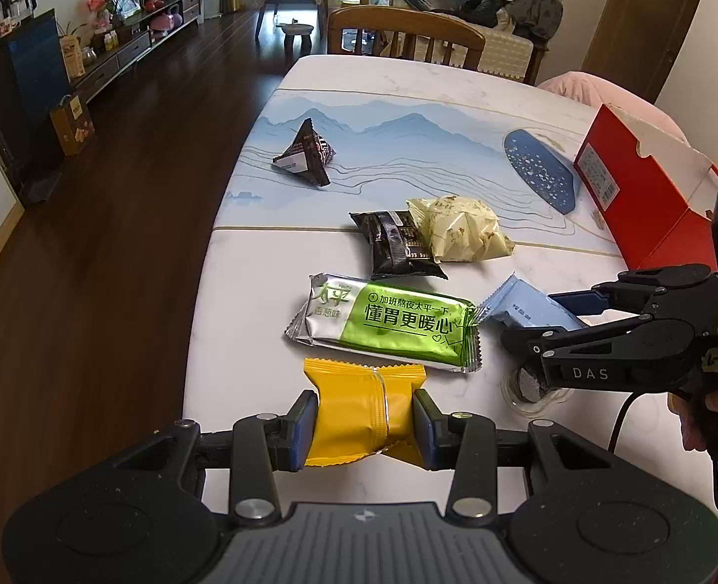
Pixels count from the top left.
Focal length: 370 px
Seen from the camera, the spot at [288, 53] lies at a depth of 251.3 cm.
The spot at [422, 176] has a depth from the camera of 36.7 cm.
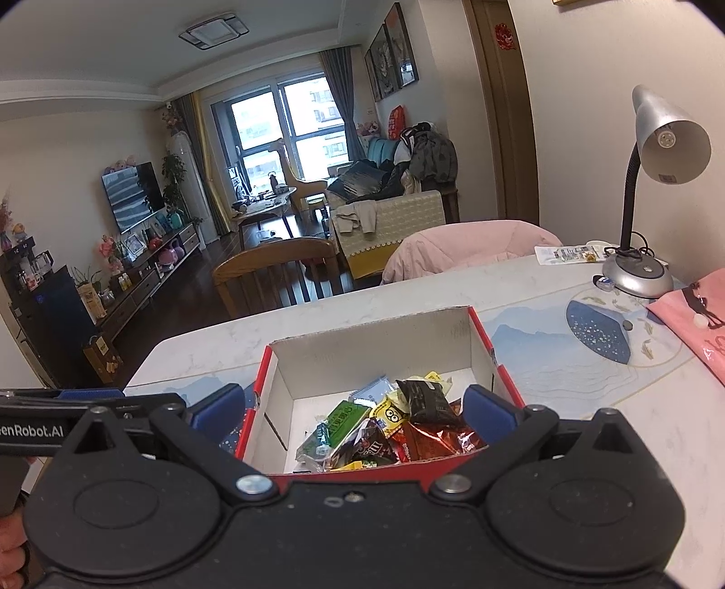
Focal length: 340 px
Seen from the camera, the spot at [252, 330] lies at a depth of 70.5 cm.
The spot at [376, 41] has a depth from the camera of 262.2 cm.
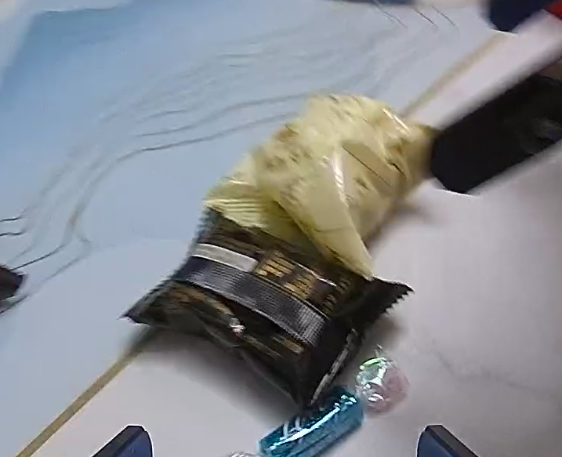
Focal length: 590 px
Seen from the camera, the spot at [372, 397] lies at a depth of 18.6 cm.
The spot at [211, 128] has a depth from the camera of 26.5 cm.
